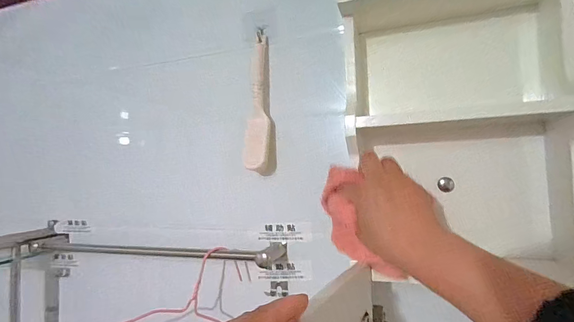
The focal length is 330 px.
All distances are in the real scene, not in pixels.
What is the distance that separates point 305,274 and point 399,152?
0.227 m

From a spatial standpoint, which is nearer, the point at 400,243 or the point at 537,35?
the point at 400,243

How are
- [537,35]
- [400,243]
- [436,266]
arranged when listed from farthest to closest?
[537,35]
[400,243]
[436,266]

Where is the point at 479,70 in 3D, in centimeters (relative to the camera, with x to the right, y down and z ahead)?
(26.9, -12.7, 46.1)

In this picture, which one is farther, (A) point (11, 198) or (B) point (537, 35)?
(A) point (11, 198)

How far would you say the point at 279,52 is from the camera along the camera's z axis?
52.5 centimetres

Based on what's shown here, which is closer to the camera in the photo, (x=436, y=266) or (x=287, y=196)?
(x=436, y=266)

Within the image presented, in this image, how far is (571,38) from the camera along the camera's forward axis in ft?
1.140

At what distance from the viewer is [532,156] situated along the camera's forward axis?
401mm

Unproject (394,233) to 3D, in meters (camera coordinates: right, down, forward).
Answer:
(0.099, 0.067, 0.304)

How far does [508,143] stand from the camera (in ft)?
1.366

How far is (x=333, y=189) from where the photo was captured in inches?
15.60

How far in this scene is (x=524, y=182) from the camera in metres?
0.410

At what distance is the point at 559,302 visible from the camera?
227 mm

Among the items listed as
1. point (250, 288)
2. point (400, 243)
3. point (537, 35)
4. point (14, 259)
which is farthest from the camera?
point (14, 259)

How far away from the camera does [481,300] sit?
0.786 ft

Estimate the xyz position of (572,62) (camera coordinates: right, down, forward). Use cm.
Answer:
(30.0, -10.3, 34.7)

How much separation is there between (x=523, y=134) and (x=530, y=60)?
0.097 metres

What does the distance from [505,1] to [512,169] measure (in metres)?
0.212

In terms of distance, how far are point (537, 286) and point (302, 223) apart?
0.317 m

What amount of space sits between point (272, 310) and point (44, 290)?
719 mm

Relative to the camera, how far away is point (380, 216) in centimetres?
31.4

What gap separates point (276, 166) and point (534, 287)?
1.185 feet
